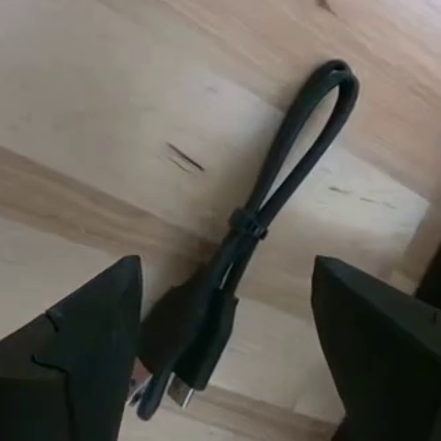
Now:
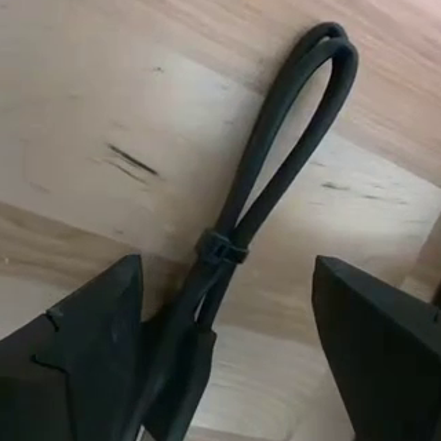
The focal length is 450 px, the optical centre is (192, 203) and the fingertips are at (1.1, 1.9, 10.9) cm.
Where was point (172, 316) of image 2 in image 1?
[200, 284]
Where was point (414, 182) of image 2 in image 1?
[401, 190]
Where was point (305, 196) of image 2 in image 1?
[314, 196]
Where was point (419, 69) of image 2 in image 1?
[408, 102]
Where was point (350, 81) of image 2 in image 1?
[354, 106]
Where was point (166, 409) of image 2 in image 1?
[194, 363]
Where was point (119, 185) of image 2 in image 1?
[174, 176]
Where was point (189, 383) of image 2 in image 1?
[213, 340]
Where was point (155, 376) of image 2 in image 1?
[185, 332]
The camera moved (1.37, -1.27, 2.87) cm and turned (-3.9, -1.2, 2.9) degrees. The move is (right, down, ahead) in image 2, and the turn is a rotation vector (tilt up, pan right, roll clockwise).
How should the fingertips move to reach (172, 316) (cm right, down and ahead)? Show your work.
In image 1: (200, 284)
Lens distortion: small
Corrected for the turn = (200, 284) rotated by (3.9, 1.2, -2.9) degrees = (213, 252)
Disparity in y = 252 - 316 = -64 px
Pixels from centre = 252 - 203 = 49 px
Depth = (focal length · move down - pixels from centre · move ahead) / disparity = (450 · (-1.27) - 49 · 2.87) / (-64) = (-571.5 - 140.63) / (-64) = -712.13 / (-64) = 11.1 cm
Right of the camera = (x - centre x) · depth / focal length = (172 - 192) · 11.1 / 450 = -0.5 cm
Down from the camera = (y - centre y) · depth / focal length = (316 - 203) · 11.1 / 450 = 2.8 cm
From the fingertips = (right, down, depth) - fingertips = (-0.5, 2.8, 11.1) - (1.1, 1.9, 10.9) = (-1.6, 0.9, 0.2) cm
Between the fingers? yes
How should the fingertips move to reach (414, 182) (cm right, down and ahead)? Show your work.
In image 1: (401, 190)
Lens distortion: small
Corrected for the turn = (401, 190) rotated by (3.9, 1.2, -2.9) degrees = (412, 148)
Disparity in y = 148 - 182 = -34 px
Pixels from centre = 148 - 203 = -55 px
Depth = (focal length · move down - pixels from centre · move ahead) / disparity = (450 · (-1.27) - (-55) · 2.87) / (-34) = (-571.5 - (-157.85)) / (-34) = -413.65 / (-34) = 12.2 cm
Right of the camera = (x - centre x) · depth / focal length = (414 - 192) · 12.2 / 450 = 6.0 cm
Down from the camera = (y - centre y) · depth / focal length = (182 - 203) · 12.2 / 450 = -0.6 cm
From the fingertips = (right, down, depth) - fingertips = (6.0, -0.6, 12.2) - (1.1, 1.9, 10.9) = (4.9, -2.5, 1.3) cm
Between the fingers? no
